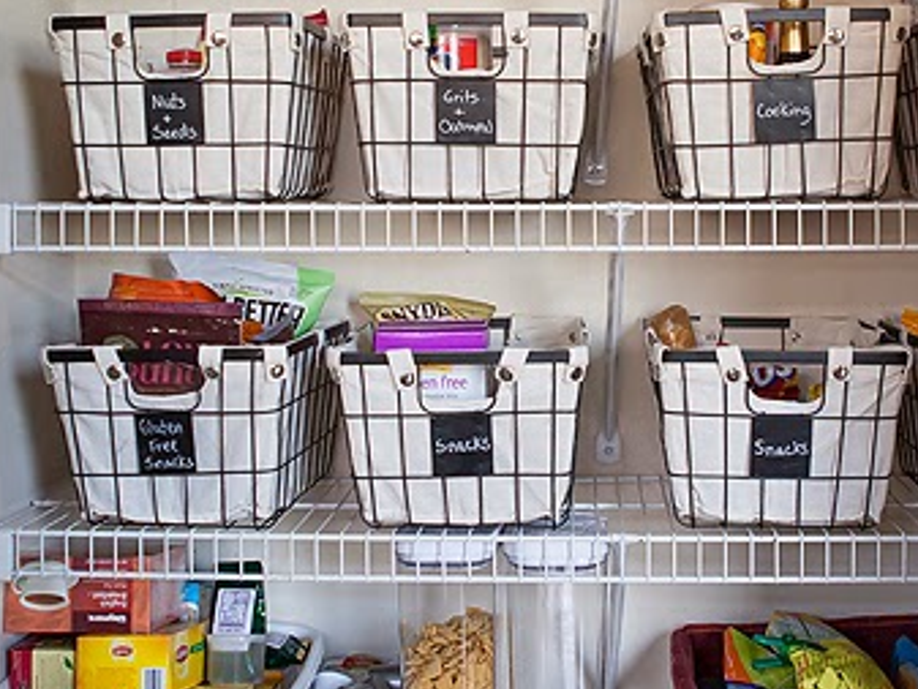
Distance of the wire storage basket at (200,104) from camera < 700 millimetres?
No.
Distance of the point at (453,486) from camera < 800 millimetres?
No.
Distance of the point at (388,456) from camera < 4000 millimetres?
Yes.
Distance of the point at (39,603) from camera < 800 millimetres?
No.
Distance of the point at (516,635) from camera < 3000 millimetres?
Yes.
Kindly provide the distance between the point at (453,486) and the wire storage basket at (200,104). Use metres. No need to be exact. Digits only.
0.45
